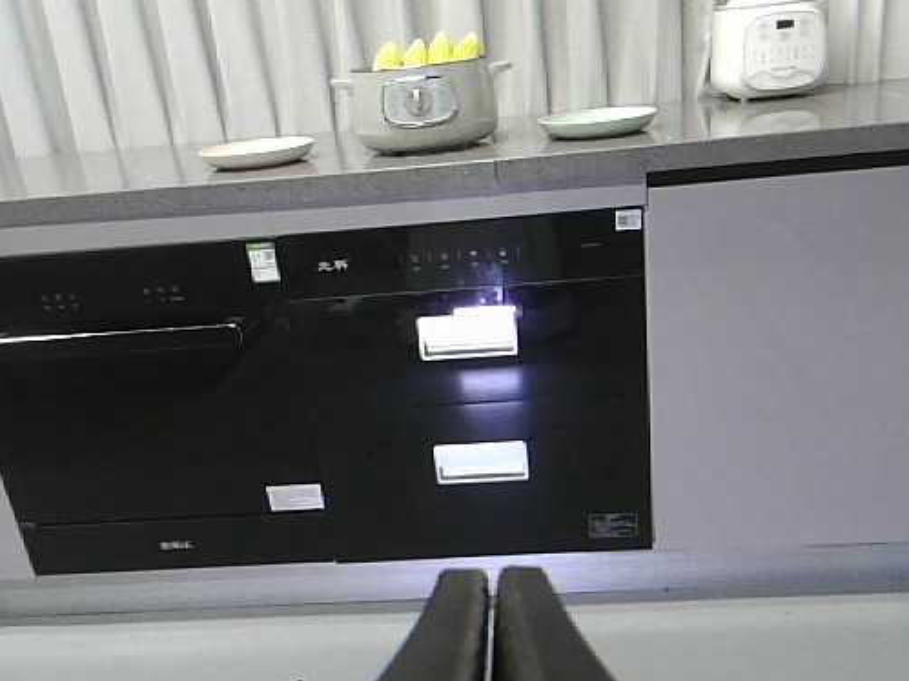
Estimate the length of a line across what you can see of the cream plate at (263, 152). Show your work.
True span ~ 17.4 cm
Opposite edges: (203, 160), (310, 146)
Span in pixels = sqrt((310 - 203)**2 + (160 - 146)**2) = 108 px
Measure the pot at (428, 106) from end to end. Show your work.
True span ~ 23.8 cm
Opposite edges: (352, 115), (497, 99)
Span in pixels = sqrt((497 - 352)**2 + (115 - 99)**2) = 146 px
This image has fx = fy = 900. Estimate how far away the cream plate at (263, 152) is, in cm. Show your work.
Depth = focal length * true span / span in pixels = 900 * 17.4 / 108 = 145.0 cm
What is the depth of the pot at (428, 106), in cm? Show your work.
Depth = focal length * true span / span in pixels = 900 * 23.8 / 146 = 146.7 cm
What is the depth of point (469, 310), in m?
1.461
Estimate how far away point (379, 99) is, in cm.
143.6
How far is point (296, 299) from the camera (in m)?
1.473
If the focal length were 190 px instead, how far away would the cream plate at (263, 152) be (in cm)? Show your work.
Depth = focal length * true span / span in pixels = 190 * 17.4 / 108 = 30.6 cm
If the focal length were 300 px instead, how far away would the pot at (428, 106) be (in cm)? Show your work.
Depth = focal length * true span / span in pixels = 300 * 23.8 / 146 = 48.9 cm
